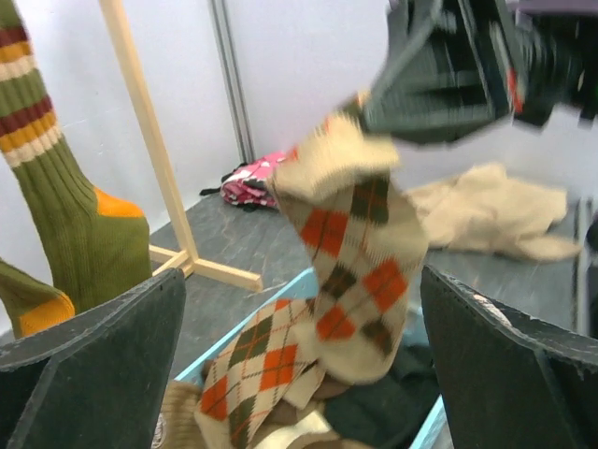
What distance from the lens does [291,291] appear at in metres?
0.474

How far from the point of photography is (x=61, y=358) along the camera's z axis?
7.5cm

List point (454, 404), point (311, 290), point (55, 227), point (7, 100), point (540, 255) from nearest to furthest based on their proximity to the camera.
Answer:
point (454, 404), point (7, 100), point (55, 227), point (311, 290), point (540, 255)

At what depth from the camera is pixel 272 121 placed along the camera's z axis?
962mm

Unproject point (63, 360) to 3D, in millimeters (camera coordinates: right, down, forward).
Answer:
(-44, 25, 75)

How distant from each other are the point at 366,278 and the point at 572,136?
1.947ft

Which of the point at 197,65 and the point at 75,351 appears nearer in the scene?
the point at 75,351

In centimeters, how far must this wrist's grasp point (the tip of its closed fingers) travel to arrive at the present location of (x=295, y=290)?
33.5

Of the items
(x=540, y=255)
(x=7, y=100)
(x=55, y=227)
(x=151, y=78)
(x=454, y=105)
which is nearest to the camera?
(x=454, y=105)

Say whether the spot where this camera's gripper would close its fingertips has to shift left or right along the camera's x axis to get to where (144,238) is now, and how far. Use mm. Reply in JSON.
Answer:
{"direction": "left", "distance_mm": 131}

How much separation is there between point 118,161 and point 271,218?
0.979ft

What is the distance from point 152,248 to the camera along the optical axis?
70.3 centimetres

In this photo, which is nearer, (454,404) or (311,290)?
(454,404)

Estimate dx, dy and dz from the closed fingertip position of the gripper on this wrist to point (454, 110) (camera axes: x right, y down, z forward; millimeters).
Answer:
(88, -84, 80)

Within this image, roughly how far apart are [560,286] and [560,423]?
1.823 ft

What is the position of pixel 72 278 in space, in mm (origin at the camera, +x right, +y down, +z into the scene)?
(-177, 42, 317)

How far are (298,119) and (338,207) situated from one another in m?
0.720

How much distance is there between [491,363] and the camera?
0.091m

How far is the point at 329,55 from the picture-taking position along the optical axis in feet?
2.665

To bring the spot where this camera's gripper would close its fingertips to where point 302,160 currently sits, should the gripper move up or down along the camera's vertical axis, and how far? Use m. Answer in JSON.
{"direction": "up", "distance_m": 0.049}

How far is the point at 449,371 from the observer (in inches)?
4.64

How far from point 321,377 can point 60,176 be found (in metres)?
0.272

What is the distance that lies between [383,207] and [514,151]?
59.7 cm

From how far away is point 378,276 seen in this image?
0.905 ft

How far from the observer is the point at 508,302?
0.516m

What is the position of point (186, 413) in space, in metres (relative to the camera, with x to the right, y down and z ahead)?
(-0.103, 0.174, 0.370)

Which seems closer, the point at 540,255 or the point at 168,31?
the point at 540,255
